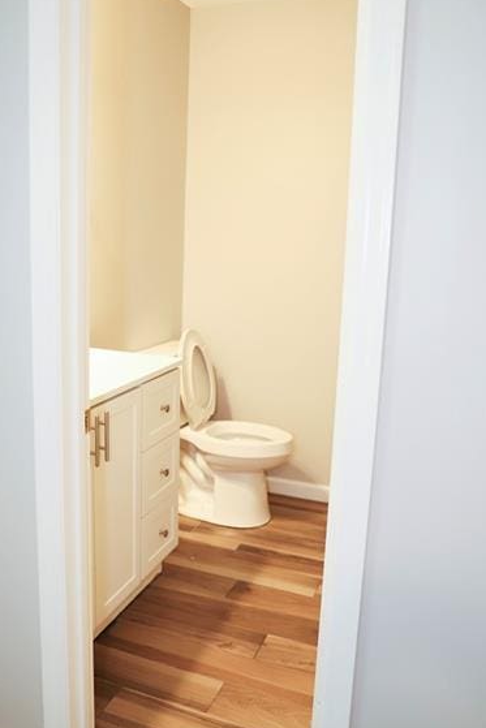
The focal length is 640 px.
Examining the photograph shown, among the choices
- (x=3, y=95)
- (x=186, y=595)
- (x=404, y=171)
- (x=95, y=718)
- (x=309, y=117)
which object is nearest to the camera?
(x=404, y=171)

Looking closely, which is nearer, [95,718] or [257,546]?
[95,718]

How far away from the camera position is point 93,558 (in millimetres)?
2114

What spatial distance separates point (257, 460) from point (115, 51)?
77.6 inches

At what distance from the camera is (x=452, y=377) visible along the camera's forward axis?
1217mm

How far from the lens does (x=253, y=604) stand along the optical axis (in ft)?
8.37

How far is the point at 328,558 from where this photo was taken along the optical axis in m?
1.39

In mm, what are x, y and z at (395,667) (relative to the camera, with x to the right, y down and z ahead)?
(319, 635, 1375)

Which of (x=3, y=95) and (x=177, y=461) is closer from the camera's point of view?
(x=3, y=95)

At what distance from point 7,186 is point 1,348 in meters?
0.38

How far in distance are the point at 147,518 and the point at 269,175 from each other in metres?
1.93

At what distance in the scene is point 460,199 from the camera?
3.80 feet

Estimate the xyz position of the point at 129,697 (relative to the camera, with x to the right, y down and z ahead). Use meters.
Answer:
(-0.36, 1.05, 2.04)

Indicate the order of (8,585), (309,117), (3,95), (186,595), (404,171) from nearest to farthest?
(404,171) < (3,95) < (8,585) < (186,595) < (309,117)

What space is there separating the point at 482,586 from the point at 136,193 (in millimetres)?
2433

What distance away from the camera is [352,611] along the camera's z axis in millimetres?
1363

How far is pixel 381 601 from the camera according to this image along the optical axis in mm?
1352

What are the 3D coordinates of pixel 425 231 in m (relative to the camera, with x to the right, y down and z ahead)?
(0.34, -0.25, 1.19)

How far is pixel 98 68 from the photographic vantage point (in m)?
2.68

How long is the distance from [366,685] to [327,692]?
9 cm

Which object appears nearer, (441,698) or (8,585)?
(441,698)

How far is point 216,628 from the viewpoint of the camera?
2.40 meters

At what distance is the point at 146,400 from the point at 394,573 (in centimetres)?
125
